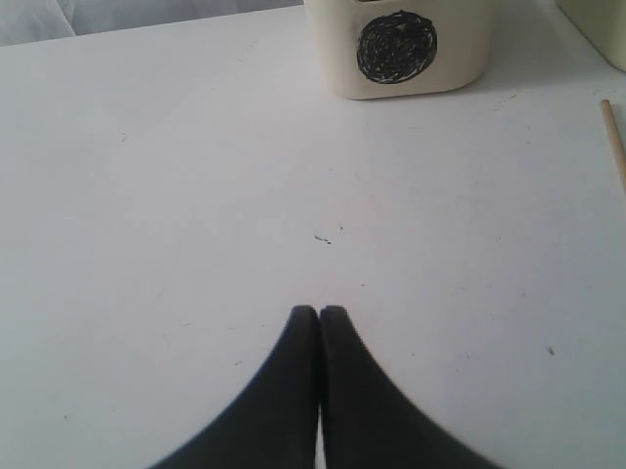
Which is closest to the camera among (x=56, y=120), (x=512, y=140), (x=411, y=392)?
(x=411, y=392)

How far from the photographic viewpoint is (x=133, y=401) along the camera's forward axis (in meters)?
0.25

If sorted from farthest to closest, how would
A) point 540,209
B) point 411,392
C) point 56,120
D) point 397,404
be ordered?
point 56,120 > point 540,209 > point 411,392 > point 397,404

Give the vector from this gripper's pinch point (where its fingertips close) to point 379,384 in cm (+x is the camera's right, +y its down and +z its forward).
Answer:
(1.0, -0.3, -3.8)

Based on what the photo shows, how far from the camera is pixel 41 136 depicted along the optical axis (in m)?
0.50

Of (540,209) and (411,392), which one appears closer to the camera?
(411,392)

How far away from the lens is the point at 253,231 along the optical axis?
0.34 metres

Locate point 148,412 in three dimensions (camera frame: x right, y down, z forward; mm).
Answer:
(-83, 102, 247)

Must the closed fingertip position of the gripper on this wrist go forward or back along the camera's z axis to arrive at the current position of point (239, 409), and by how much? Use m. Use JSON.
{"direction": "back", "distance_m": 0.046}

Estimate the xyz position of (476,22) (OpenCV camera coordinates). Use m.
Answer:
(0.127, -0.146, 0.374)

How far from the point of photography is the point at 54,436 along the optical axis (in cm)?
24.5

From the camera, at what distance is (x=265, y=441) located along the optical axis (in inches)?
2.54

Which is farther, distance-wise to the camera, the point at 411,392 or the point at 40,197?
the point at 40,197

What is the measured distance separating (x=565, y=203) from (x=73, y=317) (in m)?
0.32

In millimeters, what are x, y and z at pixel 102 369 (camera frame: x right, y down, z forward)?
(-117, 88, 271)

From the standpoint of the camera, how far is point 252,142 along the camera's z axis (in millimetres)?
427

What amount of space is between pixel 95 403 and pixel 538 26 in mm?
516

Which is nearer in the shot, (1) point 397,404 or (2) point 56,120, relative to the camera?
(1) point 397,404

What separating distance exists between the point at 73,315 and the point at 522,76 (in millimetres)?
408

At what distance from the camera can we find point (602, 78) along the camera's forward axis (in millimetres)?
413

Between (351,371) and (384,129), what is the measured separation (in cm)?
34.4

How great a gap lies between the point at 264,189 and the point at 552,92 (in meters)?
0.26

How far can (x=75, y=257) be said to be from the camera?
13.69 inches

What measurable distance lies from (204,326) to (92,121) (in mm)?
319

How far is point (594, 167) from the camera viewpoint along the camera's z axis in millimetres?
335

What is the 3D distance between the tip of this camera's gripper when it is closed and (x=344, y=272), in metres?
0.18

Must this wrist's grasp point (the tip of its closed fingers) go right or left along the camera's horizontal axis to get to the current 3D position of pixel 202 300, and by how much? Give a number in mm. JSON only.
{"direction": "left", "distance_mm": 69}
